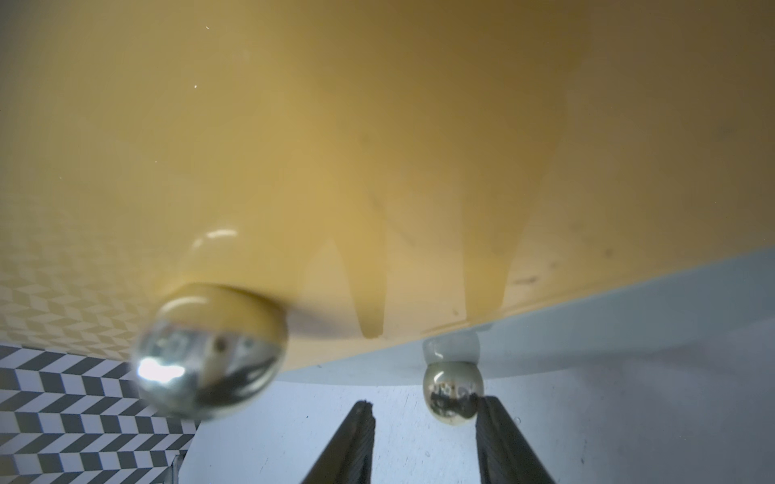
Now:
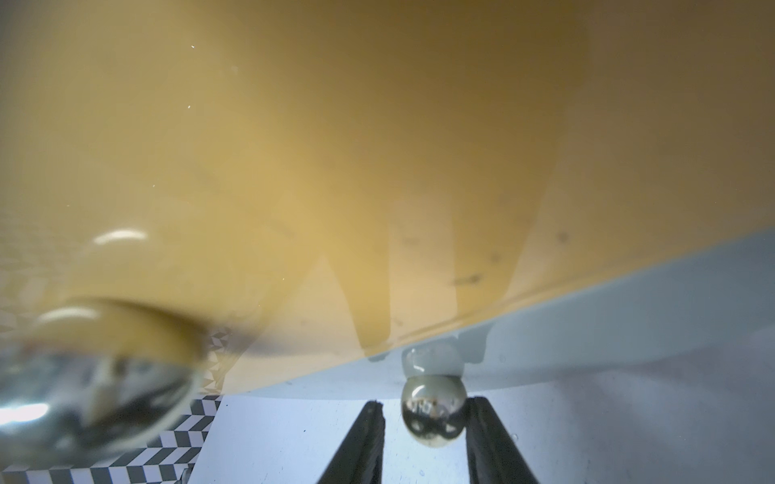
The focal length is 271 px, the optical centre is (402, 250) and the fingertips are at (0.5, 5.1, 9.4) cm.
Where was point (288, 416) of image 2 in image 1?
[292, 402]
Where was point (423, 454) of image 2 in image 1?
[429, 437]
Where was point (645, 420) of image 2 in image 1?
[642, 404]
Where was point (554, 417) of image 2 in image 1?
[556, 402]
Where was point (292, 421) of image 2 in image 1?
[295, 408]
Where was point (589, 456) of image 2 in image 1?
[586, 436]
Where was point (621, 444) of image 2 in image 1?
[618, 425]
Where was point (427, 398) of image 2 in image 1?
[448, 382]
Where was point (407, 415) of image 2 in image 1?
[429, 396]
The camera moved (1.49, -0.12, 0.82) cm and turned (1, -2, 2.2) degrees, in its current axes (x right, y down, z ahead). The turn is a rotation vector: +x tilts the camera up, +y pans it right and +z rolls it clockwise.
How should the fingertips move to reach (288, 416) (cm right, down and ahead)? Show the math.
Match in image 1: (292, 402)
Lens distortion: small
Corrected for the turn = (292, 402) rotated by (-1, 2, -2.2) degrees = (308, 410)
Shift in x = 308 - 288 = 20 px
Pixels from centre = 308 - 402 = -94 px
Depth = (focal length × move right - pixels from centre × move ahead) / shift = (271 × 1.49 - (-94) × 0.82) / 20 = (403.79 - (-77.08)) / 20 = 480.87 / 20 = 24.0 cm
Right of the camera ≈ -10.2 cm
Down from the camera ≈ 13.7 cm
Offset = (right, down, depth) - fingertips = (-10.2, 13.7, 24.0) - (0.5, 5.1, 9.4) = (-10.7, 8.6, 14.6) cm
Would the fingertips close on that exact spot? no
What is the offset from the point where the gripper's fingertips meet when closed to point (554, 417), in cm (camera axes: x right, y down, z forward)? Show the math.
Match in image 1: (556, 402)
Lens distortion: small
Corrected for the turn = (556, 402) rotated by (-1, 2, -2.2) degrees = (576, 405)
Shift in x = 576 - 554 = 22 px
Pixels from centre = 576 - 402 = 174 px
Depth = (focal length × move right - pixels from centre × move ahead) / shift = (271 × 1.49 - 174 × 0.82) / 22 = (403.79 - 142.68) / 22 = 261.11 / 22 = 11.9 cm
Right of the camera ≈ 6.7 cm
Down from the camera ≈ 6.8 cm
Offset = (right, down, depth) - fingertips = (6.7, 6.8, 11.9) - (0.5, 5.1, 9.4) = (6.2, 1.7, 2.5) cm
Would the fingertips close on that exact spot? no
